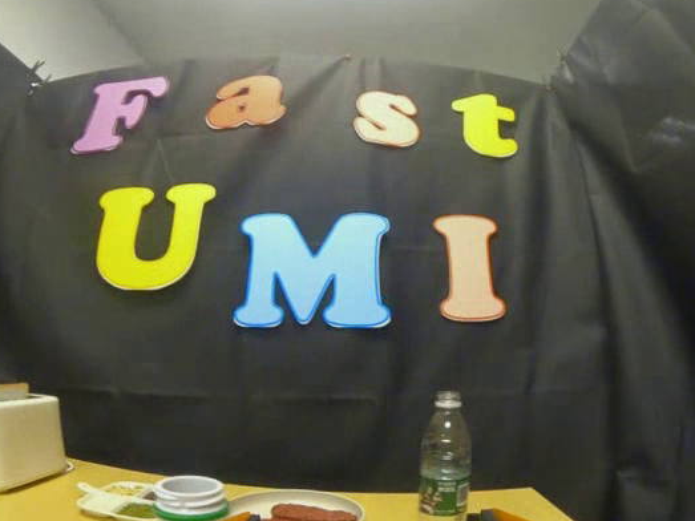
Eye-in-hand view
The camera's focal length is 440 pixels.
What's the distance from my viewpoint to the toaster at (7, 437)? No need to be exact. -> Close to 0.55 m.
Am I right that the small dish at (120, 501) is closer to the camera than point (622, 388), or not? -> Yes
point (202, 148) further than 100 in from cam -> No
